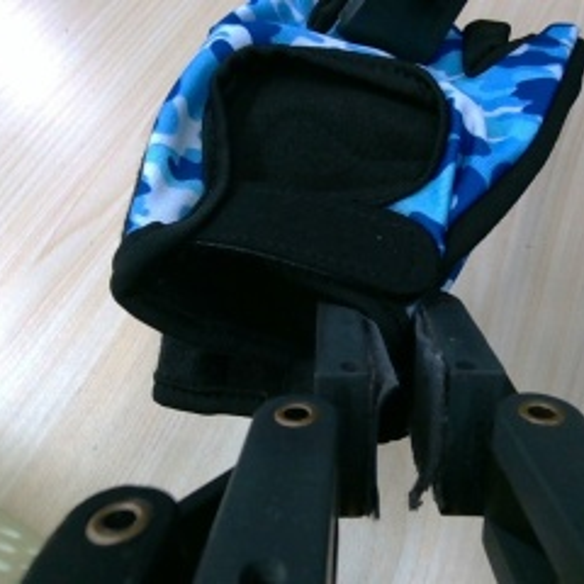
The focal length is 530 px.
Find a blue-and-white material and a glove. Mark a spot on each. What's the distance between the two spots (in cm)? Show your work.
Blue-and-white material: at (500, 100), depth ≈ 9.9 cm
Glove: at (341, 161), depth ≈ 9.8 cm
Difference in the image plane ≈ 3.2 cm
Depth difference = 9.9 − 9.8 = 0.1 cm
Straight-line distance = √(difference in the image plane² + depth difference²) = √(3.2² + 0.1²) = 3.2 cm
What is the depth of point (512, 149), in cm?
9.0
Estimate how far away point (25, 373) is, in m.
0.222
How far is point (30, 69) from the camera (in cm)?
35.7
